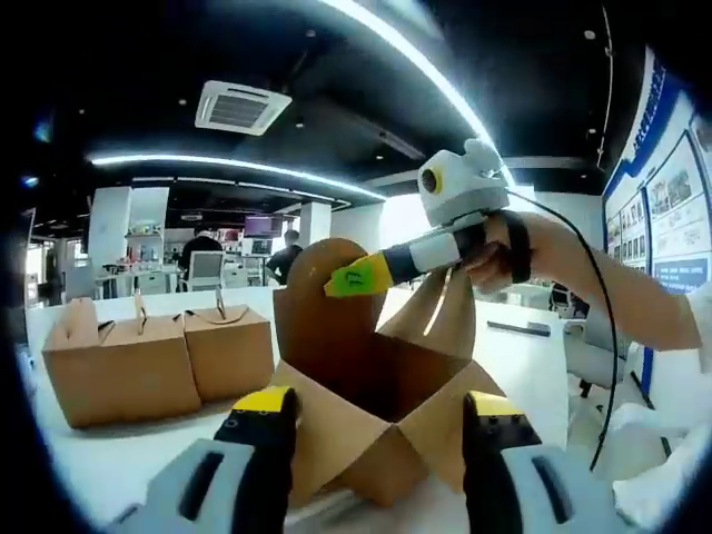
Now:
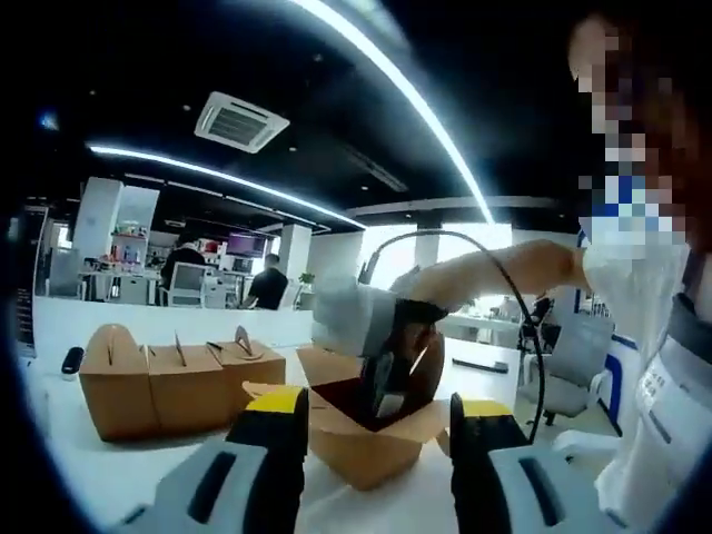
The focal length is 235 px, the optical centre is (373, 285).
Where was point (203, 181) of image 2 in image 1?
[212, 172]
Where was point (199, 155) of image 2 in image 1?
[204, 146]
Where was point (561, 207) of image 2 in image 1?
[584, 167]
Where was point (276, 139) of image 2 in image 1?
[280, 118]
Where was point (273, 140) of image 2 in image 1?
[277, 119]
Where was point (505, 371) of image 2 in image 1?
[546, 333]
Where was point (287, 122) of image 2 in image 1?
[289, 100]
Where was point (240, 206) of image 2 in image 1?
[254, 191]
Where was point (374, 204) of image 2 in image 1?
[392, 173]
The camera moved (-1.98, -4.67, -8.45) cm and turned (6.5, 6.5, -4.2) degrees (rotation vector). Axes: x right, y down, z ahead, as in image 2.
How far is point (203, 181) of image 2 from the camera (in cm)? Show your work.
Match in image 1: (212, 172)
Lens distortion: too large to triangulate
Estimated depth ≈ 337.2 cm
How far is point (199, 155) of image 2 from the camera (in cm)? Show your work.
Match in image 1: (204, 146)
Lens distortion: too large to triangulate
Estimated depth ≈ 236.8 cm
